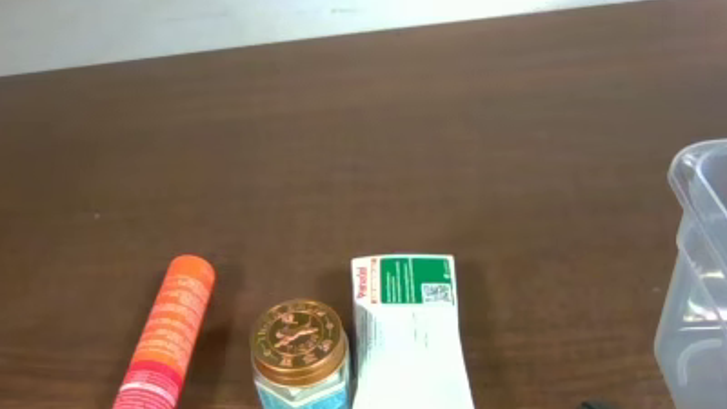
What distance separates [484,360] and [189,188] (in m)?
0.243

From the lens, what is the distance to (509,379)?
277 mm

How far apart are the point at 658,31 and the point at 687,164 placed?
35.4cm

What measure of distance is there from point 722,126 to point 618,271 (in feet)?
0.540

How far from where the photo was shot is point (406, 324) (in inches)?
10.55

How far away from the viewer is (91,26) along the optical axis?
1.952 feet

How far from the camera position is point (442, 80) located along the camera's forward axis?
510 mm

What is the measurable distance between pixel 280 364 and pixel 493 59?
380 millimetres

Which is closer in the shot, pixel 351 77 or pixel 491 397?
pixel 491 397

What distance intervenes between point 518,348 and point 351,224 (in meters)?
0.129

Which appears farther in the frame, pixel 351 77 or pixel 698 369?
pixel 351 77

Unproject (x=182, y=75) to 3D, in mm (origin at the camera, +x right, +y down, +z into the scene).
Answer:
(-180, -128, 574)

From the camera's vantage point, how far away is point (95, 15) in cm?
58.8

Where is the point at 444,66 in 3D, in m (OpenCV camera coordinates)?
(0.068, -0.119, 0.531)

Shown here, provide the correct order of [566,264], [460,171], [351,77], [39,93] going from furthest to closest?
1. [39,93]
2. [351,77]
3. [460,171]
4. [566,264]

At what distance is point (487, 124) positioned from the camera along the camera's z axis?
44.9 centimetres

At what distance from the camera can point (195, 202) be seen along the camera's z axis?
0.406 meters

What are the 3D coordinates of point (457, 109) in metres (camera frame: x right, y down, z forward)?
(0.070, -0.072, 0.470)

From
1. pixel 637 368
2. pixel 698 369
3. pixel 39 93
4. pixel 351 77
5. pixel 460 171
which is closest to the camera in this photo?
pixel 698 369

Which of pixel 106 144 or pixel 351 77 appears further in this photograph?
pixel 351 77

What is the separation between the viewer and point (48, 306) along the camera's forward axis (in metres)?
0.335

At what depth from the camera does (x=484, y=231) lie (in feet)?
1.173

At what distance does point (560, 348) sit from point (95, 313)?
252 millimetres
